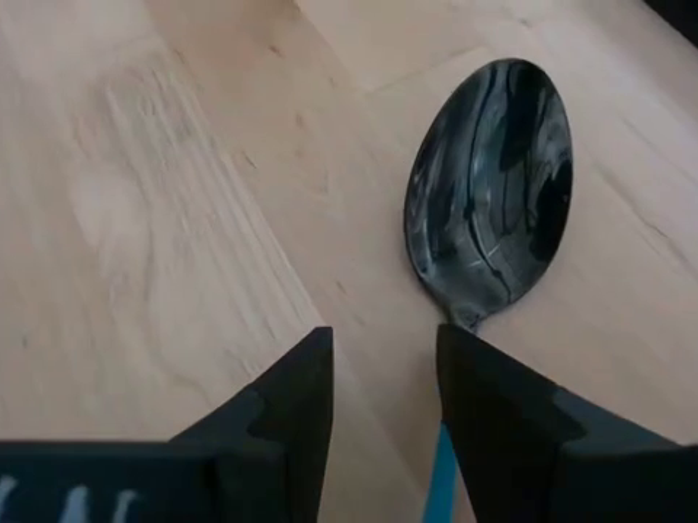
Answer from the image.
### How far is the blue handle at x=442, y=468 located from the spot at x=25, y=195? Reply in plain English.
Estimated: 11.9 centimetres.

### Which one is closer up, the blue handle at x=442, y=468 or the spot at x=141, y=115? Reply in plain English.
The blue handle at x=442, y=468 is in front.

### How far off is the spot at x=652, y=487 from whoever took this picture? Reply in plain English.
It's roughly 4.3 centimetres from the lens.

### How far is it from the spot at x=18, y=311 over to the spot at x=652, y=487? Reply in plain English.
About 12.2 centimetres.

